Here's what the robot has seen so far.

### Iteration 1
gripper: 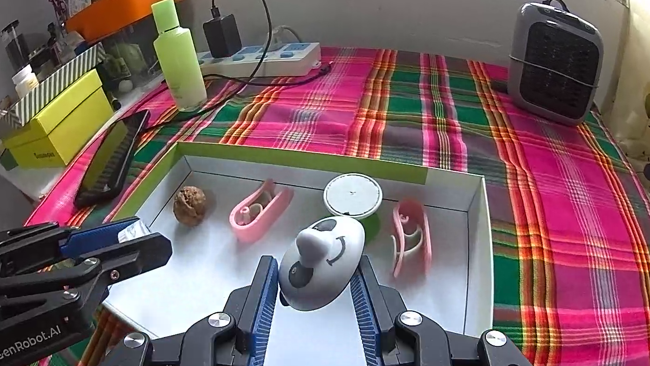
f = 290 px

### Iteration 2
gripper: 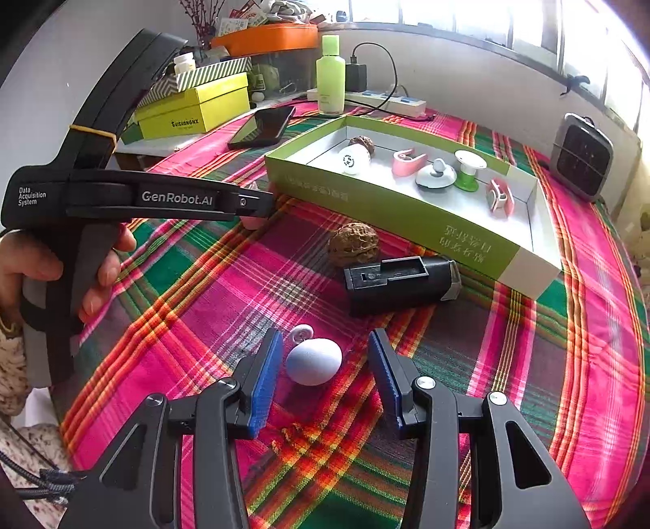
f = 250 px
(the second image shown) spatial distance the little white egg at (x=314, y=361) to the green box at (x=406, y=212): 0.111 metres
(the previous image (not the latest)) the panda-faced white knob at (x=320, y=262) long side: 0.043 metres
